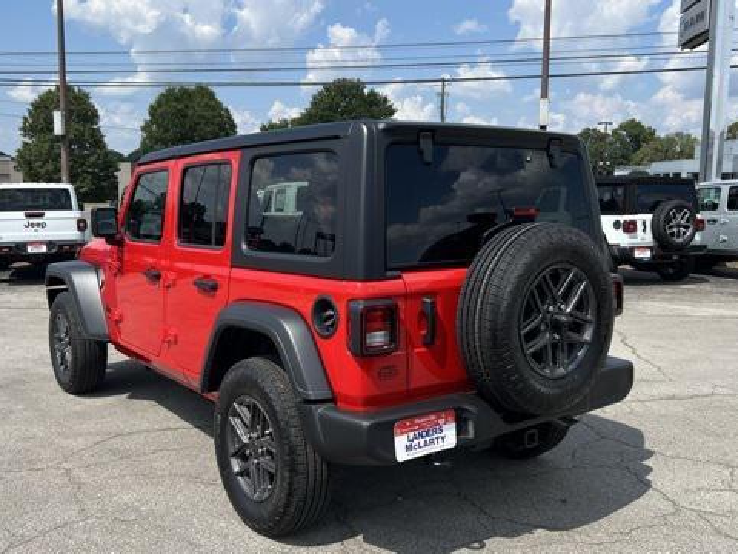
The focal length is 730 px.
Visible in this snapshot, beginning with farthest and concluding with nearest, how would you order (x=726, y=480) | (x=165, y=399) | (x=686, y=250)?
1. (x=686, y=250)
2. (x=165, y=399)
3. (x=726, y=480)

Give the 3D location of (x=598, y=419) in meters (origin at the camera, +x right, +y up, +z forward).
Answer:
(1.66, -1.03, 5.29)

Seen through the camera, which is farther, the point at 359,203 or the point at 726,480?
the point at 726,480

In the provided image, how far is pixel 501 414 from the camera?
10.8 ft

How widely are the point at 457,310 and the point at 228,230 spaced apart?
4.40 feet

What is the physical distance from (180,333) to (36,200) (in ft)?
35.1

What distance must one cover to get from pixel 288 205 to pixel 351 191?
501 mm

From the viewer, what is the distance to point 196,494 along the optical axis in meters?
3.92

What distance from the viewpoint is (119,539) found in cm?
342

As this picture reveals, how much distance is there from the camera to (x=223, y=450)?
3.65m

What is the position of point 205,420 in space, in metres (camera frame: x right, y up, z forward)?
(-1.16, -1.02, 5.19)

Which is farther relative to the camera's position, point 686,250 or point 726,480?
point 686,250

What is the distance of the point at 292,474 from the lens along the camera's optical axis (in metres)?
3.18

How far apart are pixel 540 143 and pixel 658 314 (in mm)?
7184

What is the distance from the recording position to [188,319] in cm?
415

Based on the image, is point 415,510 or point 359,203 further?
point 415,510

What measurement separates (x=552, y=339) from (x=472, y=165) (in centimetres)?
87

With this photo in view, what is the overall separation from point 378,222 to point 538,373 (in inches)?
37.0

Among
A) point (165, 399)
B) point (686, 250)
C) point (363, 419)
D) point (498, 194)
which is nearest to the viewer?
point (363, 419)

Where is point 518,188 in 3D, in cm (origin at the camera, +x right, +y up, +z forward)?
(73, 43, 355)

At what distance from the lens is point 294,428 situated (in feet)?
10.3

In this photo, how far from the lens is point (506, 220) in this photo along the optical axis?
3.46m

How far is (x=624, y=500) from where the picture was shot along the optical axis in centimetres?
389
